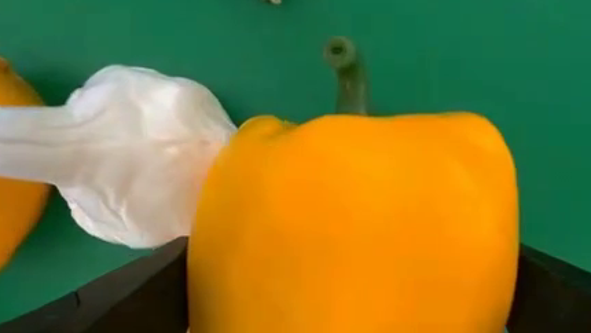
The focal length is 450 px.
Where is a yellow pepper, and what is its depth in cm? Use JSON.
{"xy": [353, 255], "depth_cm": 7.8}
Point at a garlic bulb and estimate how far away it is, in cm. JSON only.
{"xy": [121, 146], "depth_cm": 11.4}
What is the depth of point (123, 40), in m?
0.155
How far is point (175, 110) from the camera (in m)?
0.120
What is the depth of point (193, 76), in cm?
15.3
